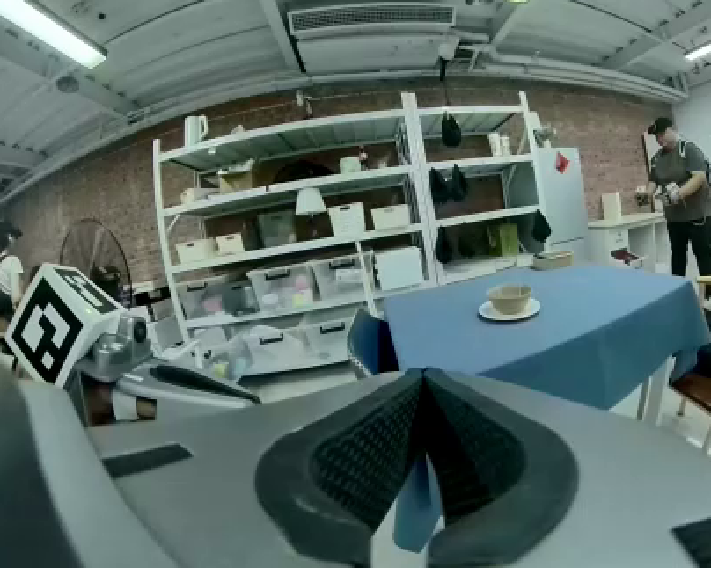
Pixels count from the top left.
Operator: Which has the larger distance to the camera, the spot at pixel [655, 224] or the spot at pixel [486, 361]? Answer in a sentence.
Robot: The spot at pixel [655, 224] is further.
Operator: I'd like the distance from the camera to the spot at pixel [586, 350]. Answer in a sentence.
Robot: It's roughly 1.3 ft from the lens.
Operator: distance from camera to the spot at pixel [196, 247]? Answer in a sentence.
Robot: That's 6.4 ft.
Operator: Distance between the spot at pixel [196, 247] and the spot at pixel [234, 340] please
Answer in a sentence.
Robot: They're about 2.4 ft apart.
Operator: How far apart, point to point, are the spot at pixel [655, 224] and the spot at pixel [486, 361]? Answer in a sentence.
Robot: It comes to 11.8 ft.
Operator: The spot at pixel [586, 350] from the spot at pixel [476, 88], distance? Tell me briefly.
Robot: Close to 9.7 ft.
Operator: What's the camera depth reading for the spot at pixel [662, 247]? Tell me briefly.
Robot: Maybe 6.1 ft.
